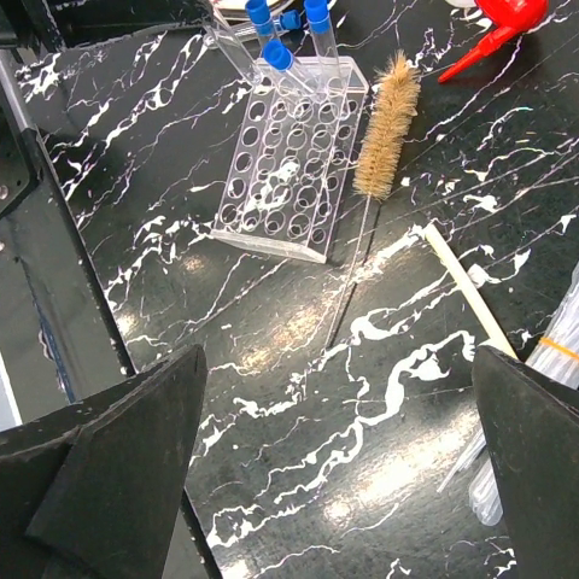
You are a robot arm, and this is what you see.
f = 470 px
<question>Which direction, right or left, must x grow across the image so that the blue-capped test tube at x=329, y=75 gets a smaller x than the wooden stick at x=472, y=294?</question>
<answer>right</answer>
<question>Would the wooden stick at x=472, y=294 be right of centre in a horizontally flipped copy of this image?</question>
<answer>no</answer>
